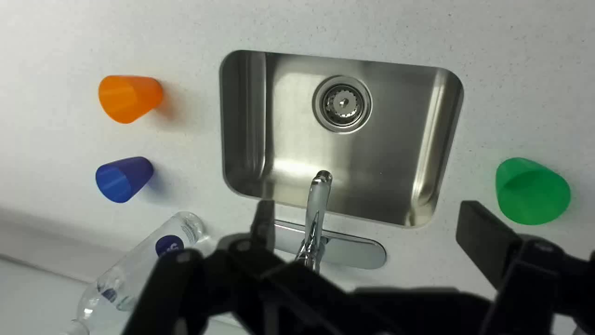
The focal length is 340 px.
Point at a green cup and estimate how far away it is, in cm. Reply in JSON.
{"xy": [532, 189], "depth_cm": 45.9}
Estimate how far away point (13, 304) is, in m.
0.708
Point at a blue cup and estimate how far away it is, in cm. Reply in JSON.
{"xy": [122, 176], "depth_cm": 61.0}
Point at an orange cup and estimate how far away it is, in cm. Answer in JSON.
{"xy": [131, 93], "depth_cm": 54.1}
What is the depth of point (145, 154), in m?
0.677
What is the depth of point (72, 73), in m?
0.650
